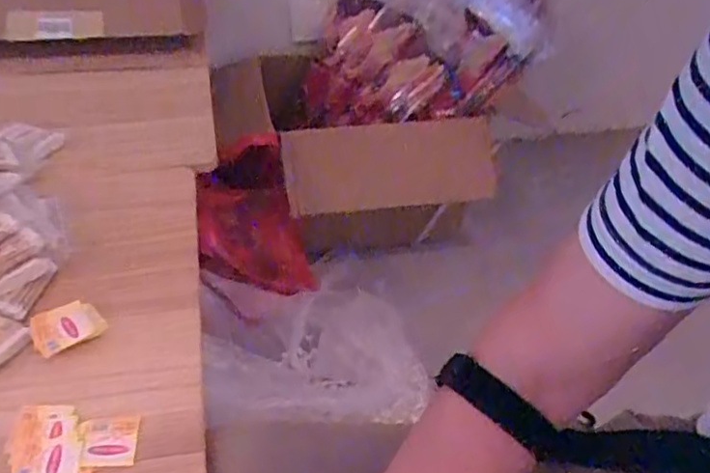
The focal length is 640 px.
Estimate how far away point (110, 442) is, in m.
0.49
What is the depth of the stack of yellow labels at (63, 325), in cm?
56.7
